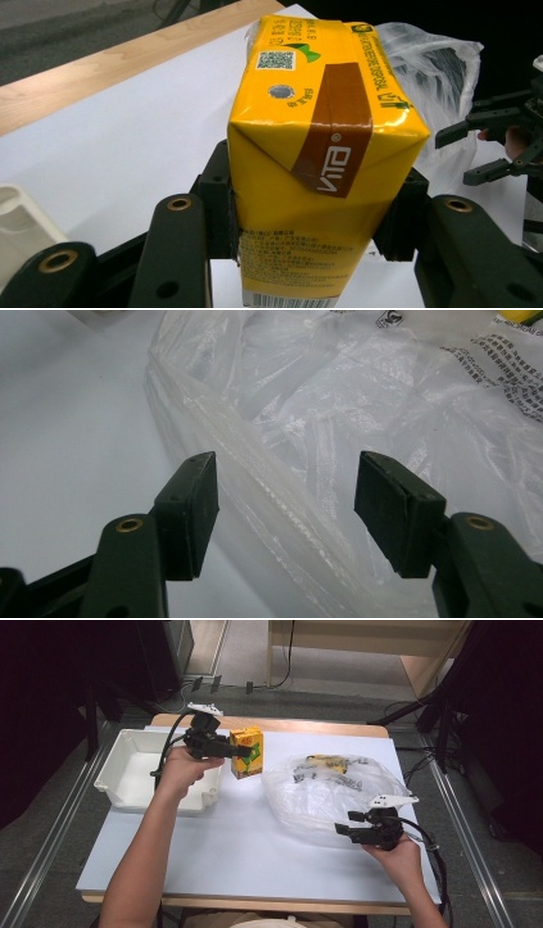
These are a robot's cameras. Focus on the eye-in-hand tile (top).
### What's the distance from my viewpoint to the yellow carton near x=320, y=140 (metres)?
It's roughly 0.062 metres from the lens.

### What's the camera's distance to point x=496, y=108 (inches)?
Estimated at 12.7 inches.

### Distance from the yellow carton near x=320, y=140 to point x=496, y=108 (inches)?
My estimate is 14.5 inches.

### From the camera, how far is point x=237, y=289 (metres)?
Roughly 0.237 metres.

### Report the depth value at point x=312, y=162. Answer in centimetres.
Its depth is about 6.6 centimetres.

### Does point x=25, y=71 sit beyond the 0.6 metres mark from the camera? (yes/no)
yes

